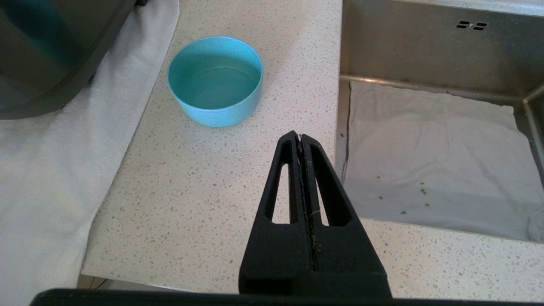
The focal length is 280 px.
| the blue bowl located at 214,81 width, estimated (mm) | 110 |
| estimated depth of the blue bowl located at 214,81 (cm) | 35.5 |
